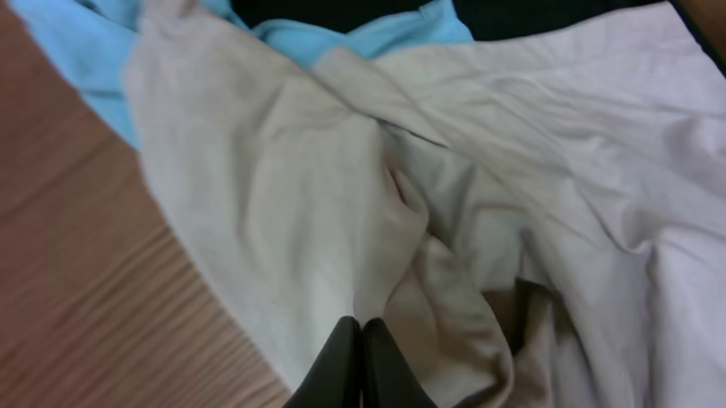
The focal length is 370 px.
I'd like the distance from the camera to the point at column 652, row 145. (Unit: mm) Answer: About 209 mm
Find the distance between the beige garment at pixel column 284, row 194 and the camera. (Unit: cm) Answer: About 18 cm
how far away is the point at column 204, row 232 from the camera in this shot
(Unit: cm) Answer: About 19 cm
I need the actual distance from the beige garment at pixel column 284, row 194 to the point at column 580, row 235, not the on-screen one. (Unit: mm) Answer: About 157 mm
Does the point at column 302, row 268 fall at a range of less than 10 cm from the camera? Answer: Nope
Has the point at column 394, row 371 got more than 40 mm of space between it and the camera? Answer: Yep
